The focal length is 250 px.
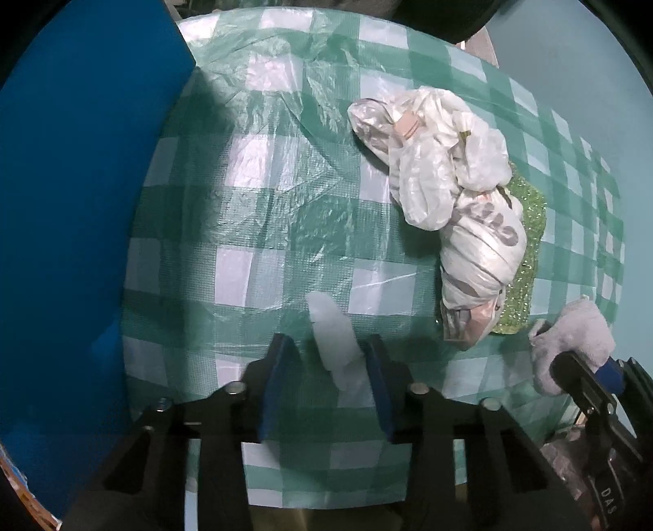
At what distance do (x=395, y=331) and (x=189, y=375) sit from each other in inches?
4.75

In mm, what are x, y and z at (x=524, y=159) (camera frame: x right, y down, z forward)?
(153, -89, 131)

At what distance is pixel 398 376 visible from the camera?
0.085m

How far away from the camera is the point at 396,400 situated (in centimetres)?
7.1

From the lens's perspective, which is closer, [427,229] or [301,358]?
[427,229]

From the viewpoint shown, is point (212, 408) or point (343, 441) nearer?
point (212, 408)

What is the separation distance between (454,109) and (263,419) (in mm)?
151

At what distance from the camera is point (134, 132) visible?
82 millimetres

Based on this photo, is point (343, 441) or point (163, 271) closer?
point (163, 271)

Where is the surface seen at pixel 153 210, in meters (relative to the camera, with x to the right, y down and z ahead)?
(-0.094, -0.036, 0.111)

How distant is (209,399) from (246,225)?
0.082 m

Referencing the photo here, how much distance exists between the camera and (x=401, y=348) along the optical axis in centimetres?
13.3

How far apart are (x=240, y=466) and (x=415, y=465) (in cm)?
4.3

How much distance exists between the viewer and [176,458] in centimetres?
4.9

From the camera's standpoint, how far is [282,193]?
0.388ft

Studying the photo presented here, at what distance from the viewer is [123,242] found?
0.342 ft

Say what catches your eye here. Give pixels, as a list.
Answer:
- blue box (81, 204)

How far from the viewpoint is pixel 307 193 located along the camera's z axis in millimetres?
119
